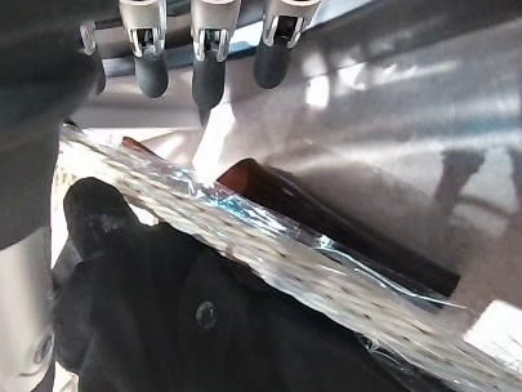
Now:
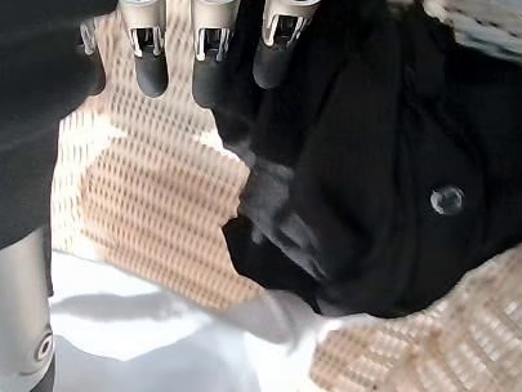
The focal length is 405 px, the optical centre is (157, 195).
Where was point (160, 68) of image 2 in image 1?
on the gripper
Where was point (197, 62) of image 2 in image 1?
on the gripper
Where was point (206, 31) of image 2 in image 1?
on the gripper
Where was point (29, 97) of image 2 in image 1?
on the gripper
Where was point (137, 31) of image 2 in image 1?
on the gripper
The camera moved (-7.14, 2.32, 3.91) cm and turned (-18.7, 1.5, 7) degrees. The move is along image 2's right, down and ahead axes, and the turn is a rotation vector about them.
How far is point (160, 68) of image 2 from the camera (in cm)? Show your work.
In image 1: it moves with the camera, so can't triangulate
Depth ≈ 15.9 cm
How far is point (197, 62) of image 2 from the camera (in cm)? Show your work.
In image 1: it moves with the camera, so can't triangulate
Depth ≈ 14.8 cm
